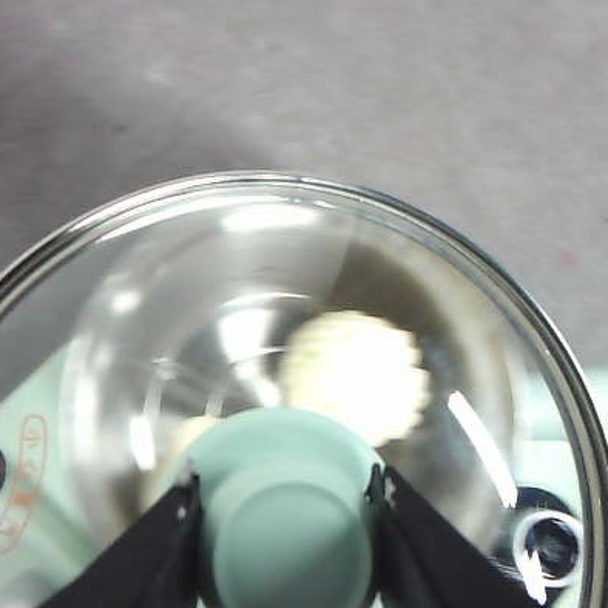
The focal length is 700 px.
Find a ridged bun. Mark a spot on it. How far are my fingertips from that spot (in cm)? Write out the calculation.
Where the fingertips would meet: pixel (293, 494), depth ≈ 12.3 cm
Ridged bun: pixel (357, 368), depth ≈ 18.4 cm
Forward = object depth - fingertip depth = 18.4 - 12.3 = 6.1 cm
Right of the fingertips ≈ 1.7 cm
Down from the fingertips ≈ -1.9 cm
Distance = sqrt(forward^2 + right^2 + down^2) = sqrt(6.1^2 + 1.7^2 + (-1.9)^2) = 6.6 cm
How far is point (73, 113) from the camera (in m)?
0.396
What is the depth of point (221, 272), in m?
0.175
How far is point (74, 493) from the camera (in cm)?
16.5
